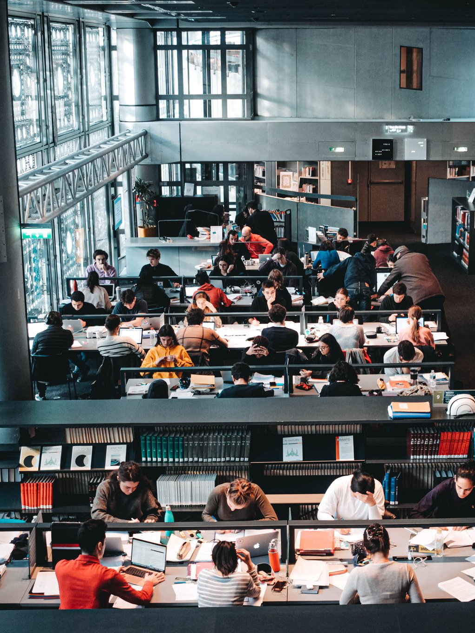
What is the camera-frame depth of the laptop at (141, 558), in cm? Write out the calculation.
Edge pixels: (148, 541), (138, 584)
Actual span across the line of sight ≈ 27.8 cm
Span in pixels = √((148 - 138)² + (584 - 541)²) = 44 px
Focal length ≈ 890 px
Depth = focal length · actual span / span in pixels = 890 · 27.8 / 44 = 562.3 cm
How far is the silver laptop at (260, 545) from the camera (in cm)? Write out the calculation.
Edge pixels: (235, 544), (280, 543)
Actual span across the line of sight ≈ 27.9 cm
Span in pixels = √((280 - 235)² + (544 - 543)²) = 45 px
Depth = focal length · actual span / span in pixels = 890 · 27.9 / 45 = 551.8 cm
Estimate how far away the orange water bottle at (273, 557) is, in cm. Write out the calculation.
Edge pixels: (272, 539), (276, 572)
Actual span across the line of sight ≈ 21.1 cm
Span in pixels = √((276 - 272)² + (572 - 539)²) = 33 px
Depth = focal length · actual span / span in pixels = 890 · 21.1 / 33 = 569.1 cm
